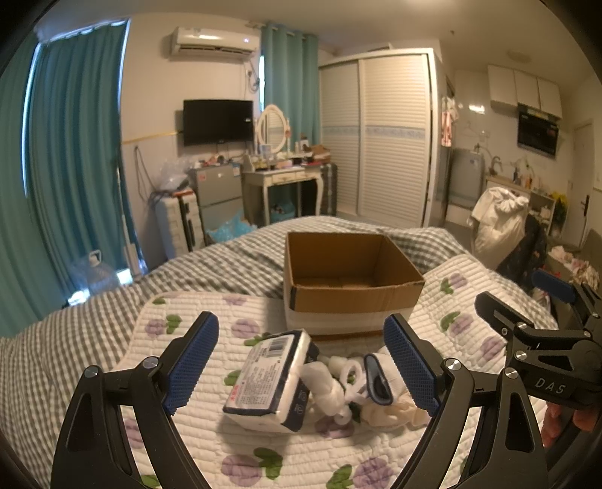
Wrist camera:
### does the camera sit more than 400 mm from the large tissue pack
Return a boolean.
False

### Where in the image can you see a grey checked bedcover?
x=226, y=260

